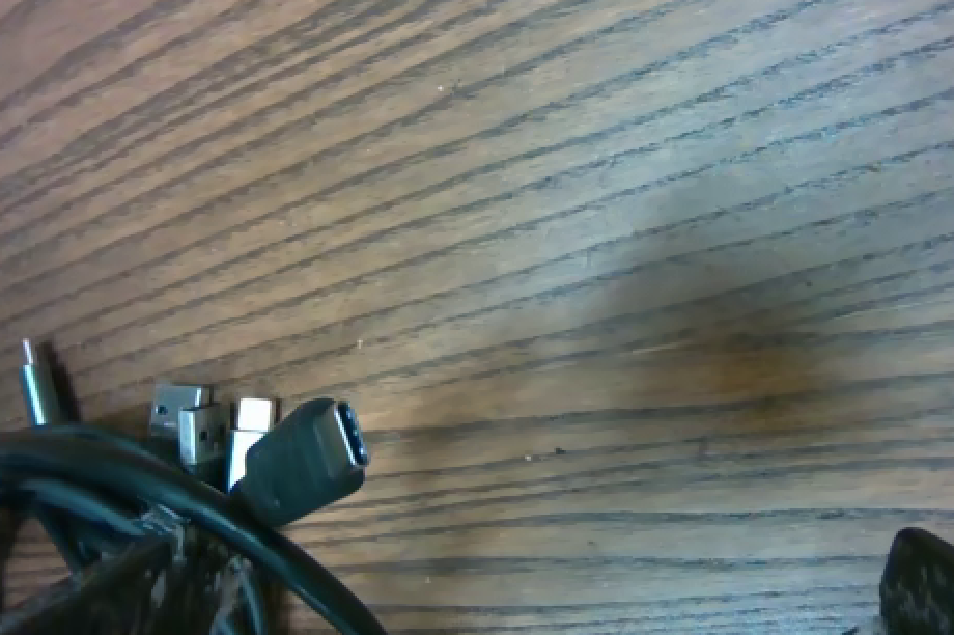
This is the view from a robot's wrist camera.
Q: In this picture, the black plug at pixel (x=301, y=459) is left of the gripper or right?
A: left
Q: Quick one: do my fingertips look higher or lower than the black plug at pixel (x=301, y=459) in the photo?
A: lower
